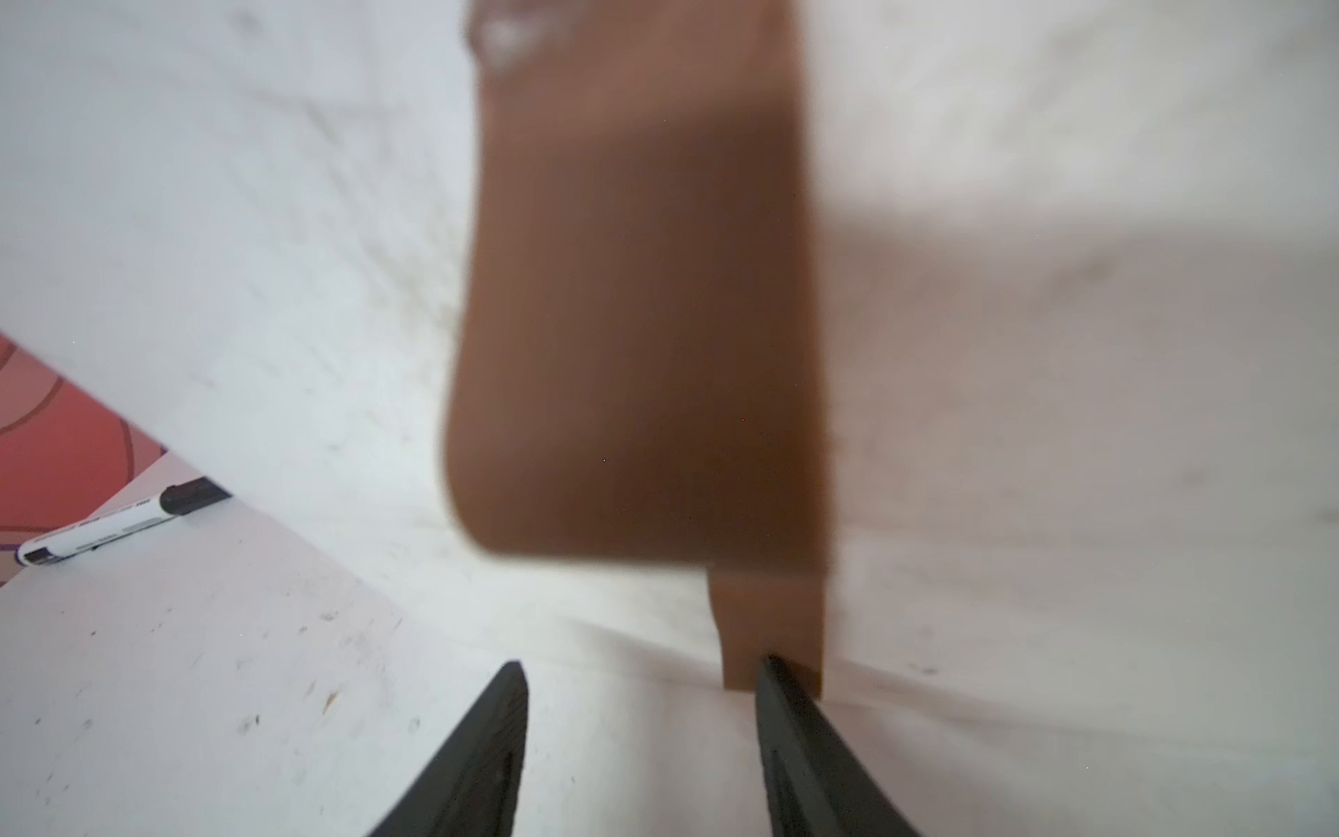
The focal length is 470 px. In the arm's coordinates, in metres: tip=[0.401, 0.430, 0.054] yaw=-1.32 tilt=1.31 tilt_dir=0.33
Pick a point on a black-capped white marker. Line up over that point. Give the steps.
Black-capped white marker: pixel (192, 495)
Spot straight below the gripper: (690, 741)
Offset right in the image ~ -0.285 m
Offset up in the image ~ 0.135 m
Image right, in the arm's axes = (cos(yaw), sin(yaw)) = (cos(-1.32), sin(-1.32)) = (0.248, -0.969)
Image up, in the arm's axes = (-sin(yaw), cos(yaw)) = (0.969, 0.248)
Move = offset right * image right + offset up * image up = -0.285 * (0.248, -0.969) + 0.135 * (0.969, 0.248) = (0.060, 0.310) m
Goal = tip + move = (0.401, 0.430) + (0.060, 0.310) = (0.461, 0.740) m
Length of the move = sqrt(0.060**2 + 0.310**2) = 0.316 m
Already lined up (within 0.02 m)? 0.316 >= 0.02, so no
